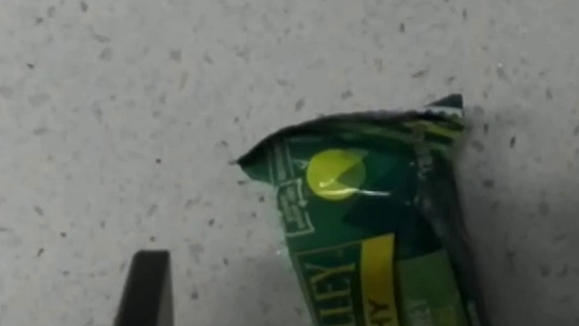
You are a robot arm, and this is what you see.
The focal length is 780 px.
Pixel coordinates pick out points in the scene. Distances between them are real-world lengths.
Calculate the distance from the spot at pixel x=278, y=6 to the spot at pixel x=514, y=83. 0.062 meters.
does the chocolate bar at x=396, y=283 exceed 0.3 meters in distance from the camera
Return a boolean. False
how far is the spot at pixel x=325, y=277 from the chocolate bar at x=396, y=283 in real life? 0.017 meters.
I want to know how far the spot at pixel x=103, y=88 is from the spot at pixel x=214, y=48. 0.032 meters.
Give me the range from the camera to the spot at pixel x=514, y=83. 0.198 meters.
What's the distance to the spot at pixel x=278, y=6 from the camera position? 0.199 meters.
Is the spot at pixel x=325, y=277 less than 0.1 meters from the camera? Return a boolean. False
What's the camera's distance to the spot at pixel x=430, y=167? 0.184 meters.
